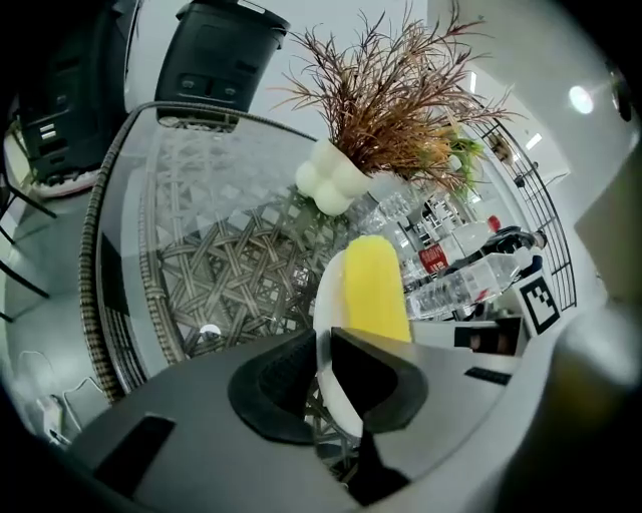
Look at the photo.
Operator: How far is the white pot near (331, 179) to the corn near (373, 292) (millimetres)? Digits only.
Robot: 141
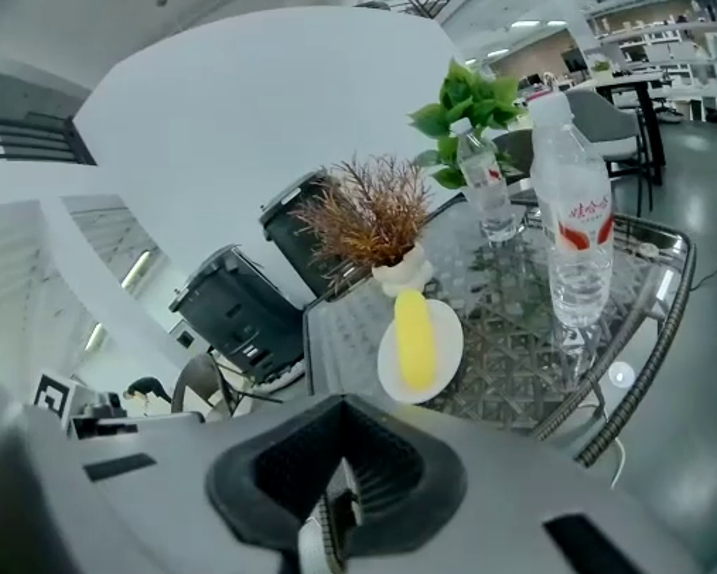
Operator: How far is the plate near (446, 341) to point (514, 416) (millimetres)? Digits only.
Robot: 122
